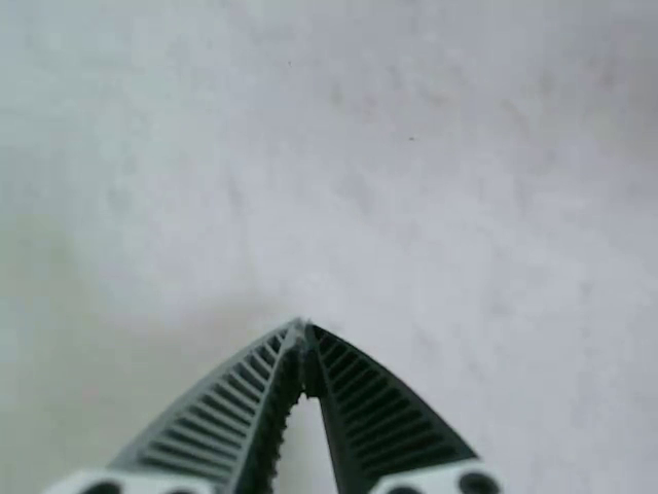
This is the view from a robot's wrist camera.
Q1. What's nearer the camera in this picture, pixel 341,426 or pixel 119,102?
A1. pixel 341,426

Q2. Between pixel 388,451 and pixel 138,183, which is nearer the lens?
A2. pixel 388,451

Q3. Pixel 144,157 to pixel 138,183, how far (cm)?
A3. 0.9

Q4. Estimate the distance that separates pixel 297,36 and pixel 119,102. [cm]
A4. 6.3

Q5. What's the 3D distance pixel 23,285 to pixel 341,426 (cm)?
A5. 11.7

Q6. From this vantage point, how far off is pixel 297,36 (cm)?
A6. 15.6

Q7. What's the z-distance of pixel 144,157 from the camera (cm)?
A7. 15.5

